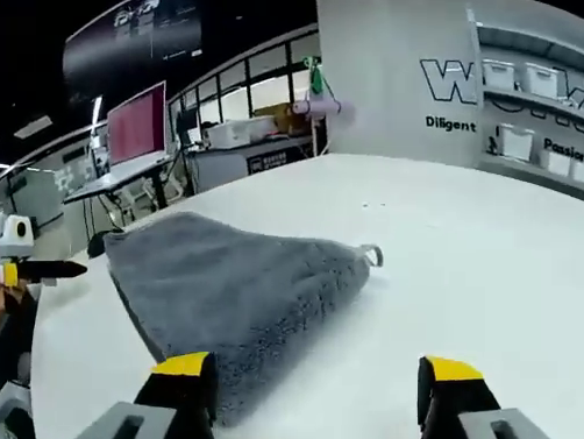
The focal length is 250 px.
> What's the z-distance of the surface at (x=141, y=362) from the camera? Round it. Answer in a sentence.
The surface at (x=141, y=362) sits 17 cm from the camera.
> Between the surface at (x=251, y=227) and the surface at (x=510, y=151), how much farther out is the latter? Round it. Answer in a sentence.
Behind the surface at (x=251, y=227), at a greater camera distance, sits the surface at (x=510, y=151), by 94 cm.
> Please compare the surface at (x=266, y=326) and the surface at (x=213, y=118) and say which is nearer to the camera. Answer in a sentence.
Looking at the surface at (x=266, y=326) and the surface at (x=213, y=118), the camera sits closer to the surface at (x=266, y=326).
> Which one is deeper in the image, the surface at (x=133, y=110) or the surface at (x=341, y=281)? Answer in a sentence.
Between the surface at (x=133, y=110) and the surface at (x=341, y=281), the one that lies farther from the camera is the surface at (x=133, y=110).
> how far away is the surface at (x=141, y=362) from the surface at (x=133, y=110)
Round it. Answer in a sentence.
The straight-line distance between the surface at (x=133, y=110) and the surface at (x=141, y=362) is 85 cm.
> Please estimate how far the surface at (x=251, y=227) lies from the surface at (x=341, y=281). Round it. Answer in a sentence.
distance from the surface at (x=251, y=227) to the surface at (x=341, y=281) is roughly 25 cm
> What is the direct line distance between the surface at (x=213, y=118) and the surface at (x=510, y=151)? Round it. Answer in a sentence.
The surface at (x=213, y=118) and the surface at (x=510, y=151) sit about 518 cm from each other.
